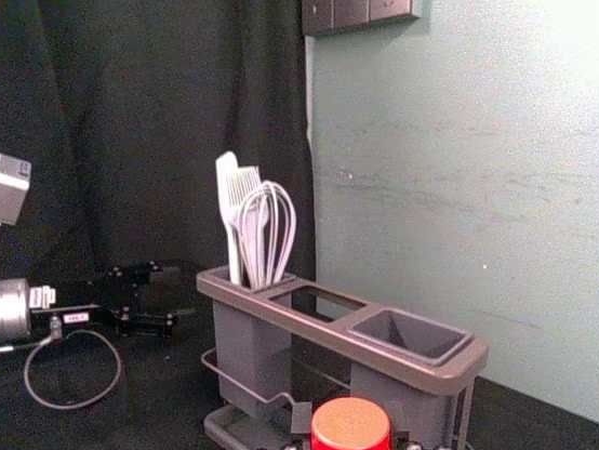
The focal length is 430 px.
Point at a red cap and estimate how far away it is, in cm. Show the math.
Location: (351, 447)
Edge pixels: (310, 447), (391, 447)
Size in pixels = 391 - 310 = 81 px
Actual size: about 2.5 cm
Distance = focal length * actual size / size in pixels = 430 * 2.5 / 81 = 13.3 cm
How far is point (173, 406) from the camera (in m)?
0.447
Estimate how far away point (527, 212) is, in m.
0.703
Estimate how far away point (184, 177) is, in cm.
88.9
